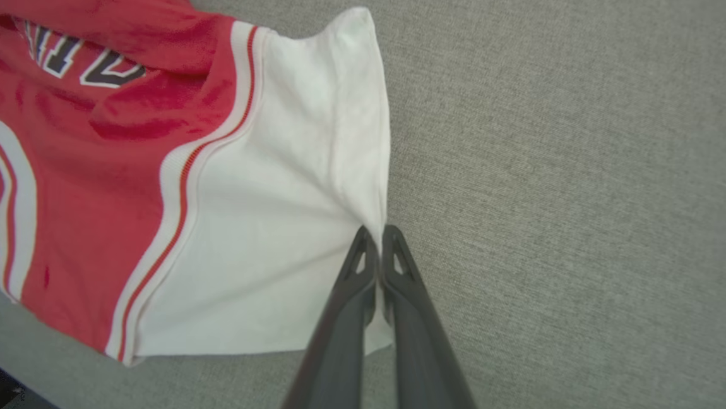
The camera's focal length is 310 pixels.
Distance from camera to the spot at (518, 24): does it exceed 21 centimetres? nope
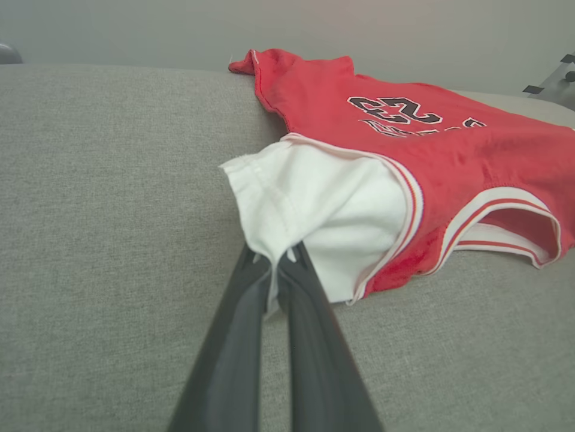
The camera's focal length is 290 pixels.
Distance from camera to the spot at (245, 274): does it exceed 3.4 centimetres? yep
